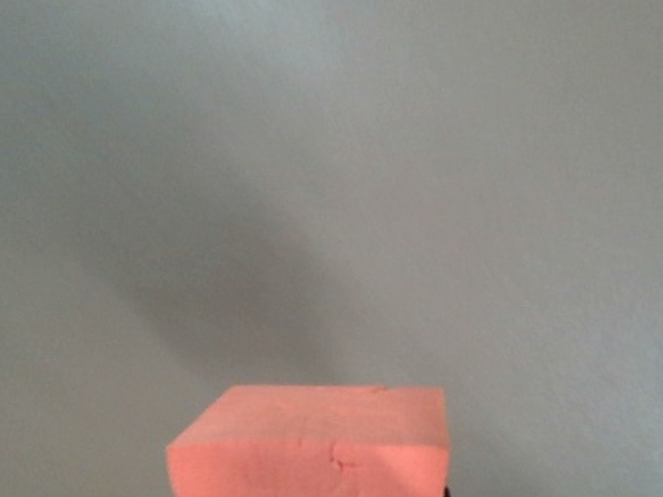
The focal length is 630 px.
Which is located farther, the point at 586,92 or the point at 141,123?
the point at 141,123

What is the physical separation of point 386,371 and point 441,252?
6.6 cm

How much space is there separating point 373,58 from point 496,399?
7.02 inches

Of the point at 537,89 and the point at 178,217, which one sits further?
the point at 178,217

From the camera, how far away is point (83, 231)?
0.339m

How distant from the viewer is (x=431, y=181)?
0.309 meters

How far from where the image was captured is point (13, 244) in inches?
13.62

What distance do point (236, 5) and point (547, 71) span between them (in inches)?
6.18

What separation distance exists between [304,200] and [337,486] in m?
0.212

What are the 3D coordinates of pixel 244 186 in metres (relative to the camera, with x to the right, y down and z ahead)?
(-0.044, -0.031, 0.325)

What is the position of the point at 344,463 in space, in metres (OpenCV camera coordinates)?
(0.003, 0.043, 0.120)

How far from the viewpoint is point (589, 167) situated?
0.974 feet

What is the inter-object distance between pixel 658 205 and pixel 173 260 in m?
0.242

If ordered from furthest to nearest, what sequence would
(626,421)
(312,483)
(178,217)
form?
(178,217)
(626,421)
(312,483)

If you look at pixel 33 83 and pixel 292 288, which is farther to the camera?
pixel 33 83

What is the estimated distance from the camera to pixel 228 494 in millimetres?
123

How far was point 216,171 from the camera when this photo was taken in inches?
12.88

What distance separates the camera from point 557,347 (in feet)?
0.978

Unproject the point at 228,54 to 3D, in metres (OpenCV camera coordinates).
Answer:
(-0.052, -0.097, 0.327)

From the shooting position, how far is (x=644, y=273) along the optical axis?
292 millimetres

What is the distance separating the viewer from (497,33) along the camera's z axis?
305 mm

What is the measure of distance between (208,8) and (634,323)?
0.860 feet

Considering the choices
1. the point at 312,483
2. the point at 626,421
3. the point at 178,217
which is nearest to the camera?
the point at 312,483
